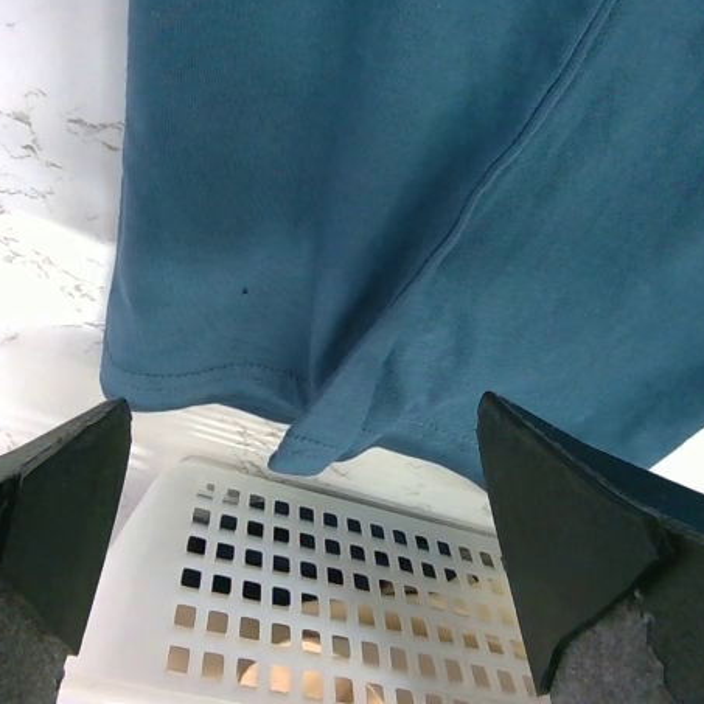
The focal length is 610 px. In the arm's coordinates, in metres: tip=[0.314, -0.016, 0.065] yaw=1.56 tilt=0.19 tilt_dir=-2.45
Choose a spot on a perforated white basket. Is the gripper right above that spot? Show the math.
Perforated white basket: pixel (247, 588)
Spot straight below the gripper: (319, 297)
Error right in the image ≈ -0.019 m
Error up in the image ≈ -0.088 m
Image right, in the arm's axes = (cos(yaw), sin(yaw)) = (cos(1.56), sin(1.56)) = (0.011, 1.000)
Image up, in the arm's axes = (-sin(yaw), cos(yaw)) = (-1.000, 0.011)
Move = error right × image right + error up × image up = -0.019 × (0.011, 1.000) + (-0.088) × (-1.000, 0.011) = (0.088, -0.020) m
New position = tip + move = (0.314, -0.016) + (0.088, -0.020) = (0.402, -0.036) m
Distance to move = √(0.088² + (-0.020)²) = 0.090 m
Lined up (within 0.02 m)? 0.090 ≥ 0.02, so no
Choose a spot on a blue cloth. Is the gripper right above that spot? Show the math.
Blue cloth: pixel (425, 184)
Spot straight below the gripper: (319, 297)
Error right in the image ≈ 0.027 m
Error up in the image ≈ 0.037 m
Image right, in the arm's axes = (cos(yaw), sin(yaw)) = (cos(1.56), sin(1.56)) = (0.011, 1.000)
Image up, in the arm's axes = (-sin(yaw), cos(yaw)) = (-1.000, 0.011)
Move = error right × image right + error up × image up = 0.027 × (0.011, 1.000) + 0.037 × (-1.000, 0.011) = (-0.037, 0.027) m
New position = tip + move = (0.314, -0.016) + (-0.037, 0.027) = (0.277, 0.011) m
Distance to move = √((-0.037)² + 0.027²) = 0.046 m
Lined up (within 0.02 m)? 0.046 ≥ 0.02, so no
